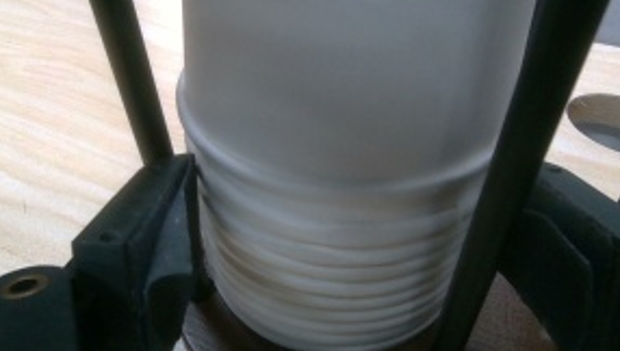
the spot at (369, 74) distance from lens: 6.1 cm
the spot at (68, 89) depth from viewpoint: 23.2 cm
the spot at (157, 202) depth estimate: 7.4 cm
